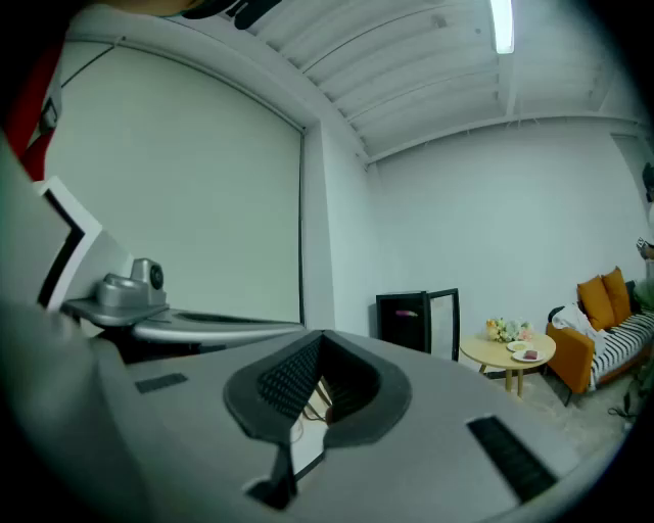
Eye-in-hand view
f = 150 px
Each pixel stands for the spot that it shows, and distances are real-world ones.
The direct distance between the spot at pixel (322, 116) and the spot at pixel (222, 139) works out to 95 centimeters.
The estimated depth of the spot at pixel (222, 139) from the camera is 65 centimeters.
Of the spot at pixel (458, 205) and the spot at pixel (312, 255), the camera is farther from the spot at pixel (458, 205).
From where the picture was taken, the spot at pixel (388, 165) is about 175 centimeters away.
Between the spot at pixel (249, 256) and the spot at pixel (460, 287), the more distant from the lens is the spot at pixel (460, 287).
